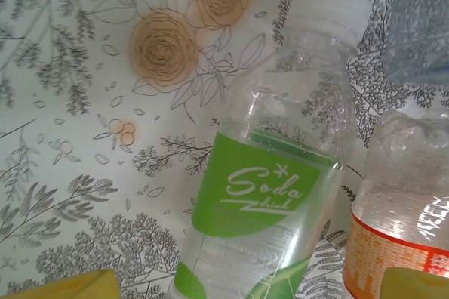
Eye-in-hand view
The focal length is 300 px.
Input: From the camera's viewpoint, on which side of the green-label bottle at (x=256, y=220) is the orange-label bottle at (x=422, y=220) located: left or right?
Output: right
Input: Mirror this picture across its horizontal midline: is the orange-label bottle at (x=422, y=220) now left or right of centre?
Output: right
